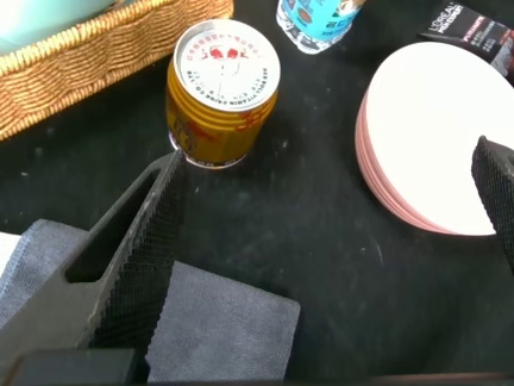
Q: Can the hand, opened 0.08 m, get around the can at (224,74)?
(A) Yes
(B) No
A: A
